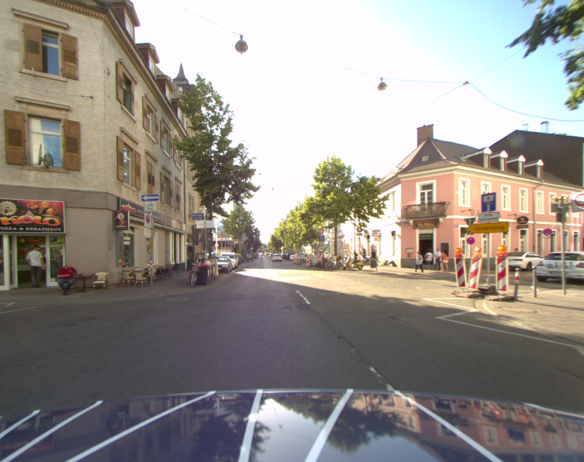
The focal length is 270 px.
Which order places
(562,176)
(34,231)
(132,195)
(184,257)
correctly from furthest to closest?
(562,176) > (184,257) > (132,195) > (34,231)

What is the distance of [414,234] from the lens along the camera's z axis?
24900mm

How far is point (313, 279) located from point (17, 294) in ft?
47.0

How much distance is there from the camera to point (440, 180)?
2435cm

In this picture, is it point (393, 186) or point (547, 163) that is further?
point (547, 163)

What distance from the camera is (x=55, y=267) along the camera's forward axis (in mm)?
12610

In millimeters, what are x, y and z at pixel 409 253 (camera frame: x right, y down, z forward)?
(10117, 2135, 24899)

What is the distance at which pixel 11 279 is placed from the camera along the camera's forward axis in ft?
30.9

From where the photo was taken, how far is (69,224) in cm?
1015

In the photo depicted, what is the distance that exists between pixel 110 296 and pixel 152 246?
23.4 feet

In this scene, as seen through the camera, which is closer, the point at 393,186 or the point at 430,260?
the point at 430,260

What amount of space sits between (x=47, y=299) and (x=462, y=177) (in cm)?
2864

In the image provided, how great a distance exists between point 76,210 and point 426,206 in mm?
24225

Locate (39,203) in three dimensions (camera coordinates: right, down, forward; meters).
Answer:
(-10.05, -1.11, 9.58)

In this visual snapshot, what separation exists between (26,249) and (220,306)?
1383 centimetres

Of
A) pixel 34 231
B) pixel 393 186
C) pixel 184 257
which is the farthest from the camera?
pixel 393 186

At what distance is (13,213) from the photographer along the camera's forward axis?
29.9ft

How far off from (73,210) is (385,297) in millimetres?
12905

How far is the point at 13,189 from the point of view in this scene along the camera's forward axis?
30.5 feet

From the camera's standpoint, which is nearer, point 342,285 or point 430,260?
point 342,285

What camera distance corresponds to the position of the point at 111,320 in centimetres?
637

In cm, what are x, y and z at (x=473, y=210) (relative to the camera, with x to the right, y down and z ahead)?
(1498, -158, 2485)

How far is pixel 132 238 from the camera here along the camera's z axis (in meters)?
13.9
